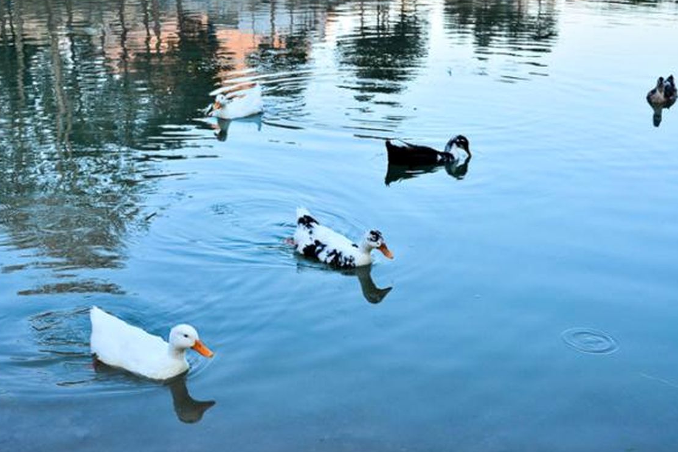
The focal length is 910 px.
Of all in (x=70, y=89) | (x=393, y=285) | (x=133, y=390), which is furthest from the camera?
(x=70, y=89)

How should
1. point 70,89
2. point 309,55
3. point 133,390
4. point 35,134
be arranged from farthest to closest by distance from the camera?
point 309,55, point 70,89, point 35,134, point 133,390

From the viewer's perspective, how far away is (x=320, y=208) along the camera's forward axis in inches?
526

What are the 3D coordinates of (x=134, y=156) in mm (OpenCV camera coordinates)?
(-3545, -1210, 15826)

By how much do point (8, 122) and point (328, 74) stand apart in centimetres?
782

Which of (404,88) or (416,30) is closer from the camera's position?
(404,88)

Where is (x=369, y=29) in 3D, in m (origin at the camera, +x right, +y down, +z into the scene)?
(1.00, -6.45, 29.97)

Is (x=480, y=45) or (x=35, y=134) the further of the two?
(x=480, y=45)

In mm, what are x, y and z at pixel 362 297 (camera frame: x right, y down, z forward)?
(281, 850, 10819)

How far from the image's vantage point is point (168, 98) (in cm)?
2017

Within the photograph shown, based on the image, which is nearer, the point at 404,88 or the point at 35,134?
the point at 35,134

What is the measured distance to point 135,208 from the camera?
43.5 ft

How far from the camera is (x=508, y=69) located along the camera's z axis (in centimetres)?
2351

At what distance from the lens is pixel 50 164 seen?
15.2 metres

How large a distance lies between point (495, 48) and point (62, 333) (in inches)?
773

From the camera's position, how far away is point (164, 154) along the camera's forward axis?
52.7ft

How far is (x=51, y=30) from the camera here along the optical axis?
97.0 ft

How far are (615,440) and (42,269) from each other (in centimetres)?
693

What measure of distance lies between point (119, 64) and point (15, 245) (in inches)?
511

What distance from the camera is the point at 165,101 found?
64.8 ft

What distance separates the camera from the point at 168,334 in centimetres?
970

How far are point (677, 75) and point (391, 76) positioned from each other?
7282 millimetres

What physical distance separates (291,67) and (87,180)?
9987 mm
